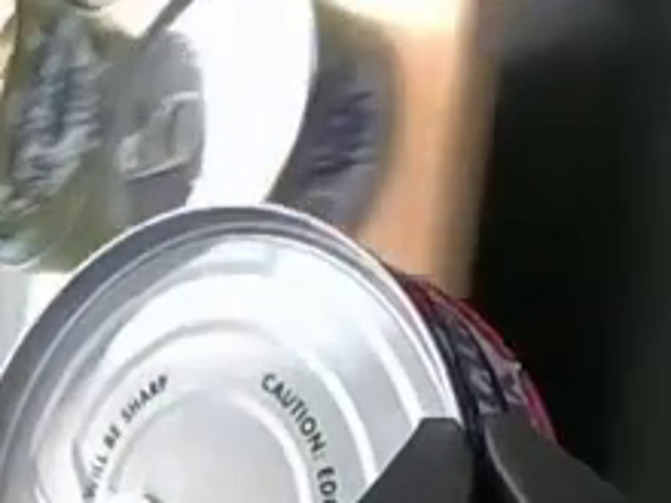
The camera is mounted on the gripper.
pixel (266, 22) depth value - 9.8 inches
true distance pixel (364, 178) to pixel (544, 59) - 2.9 inches
Euclidean pixel (224, 245)–pixel (236, 403) - 0.9 inches
